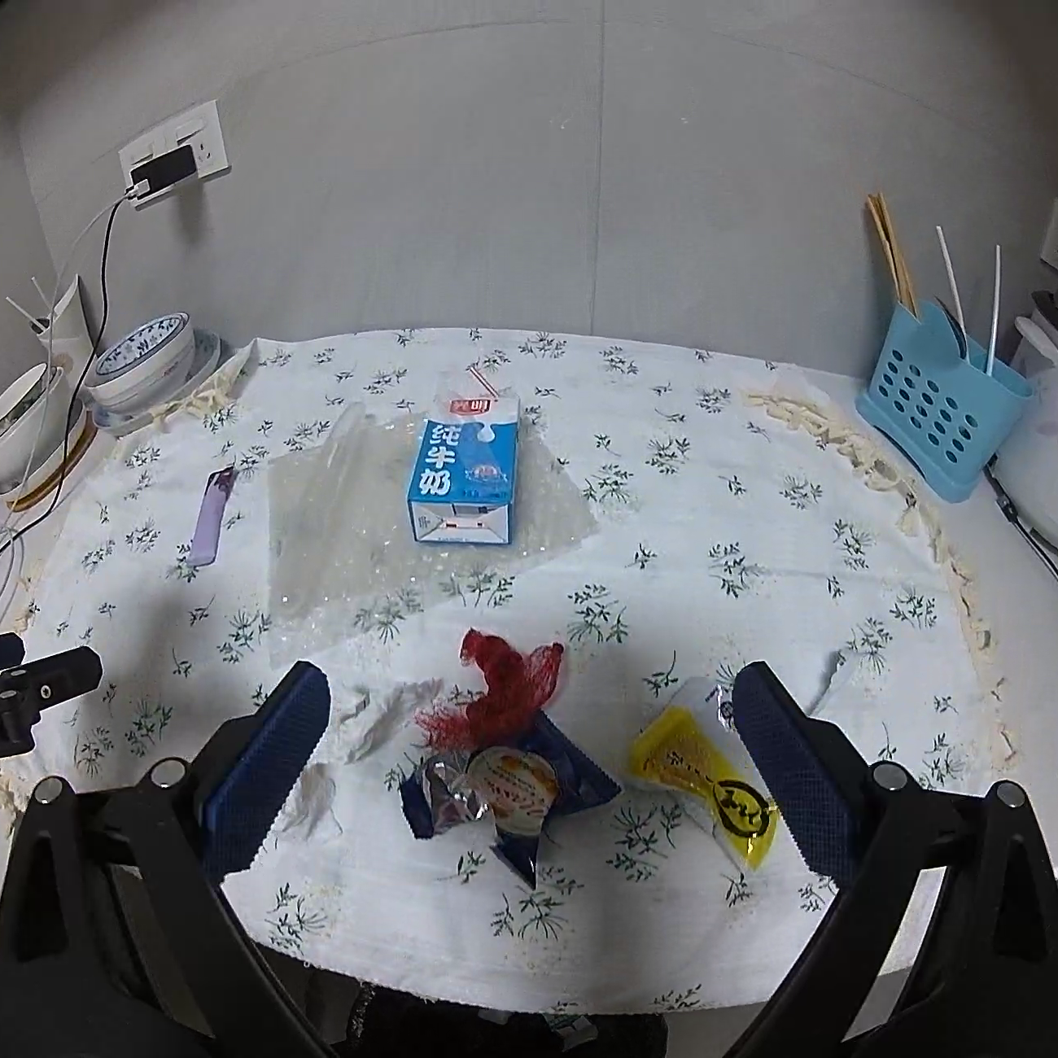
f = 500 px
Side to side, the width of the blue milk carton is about 6.4 cm.
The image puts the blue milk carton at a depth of 30.5 cm.
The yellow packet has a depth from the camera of 23.3 cm.
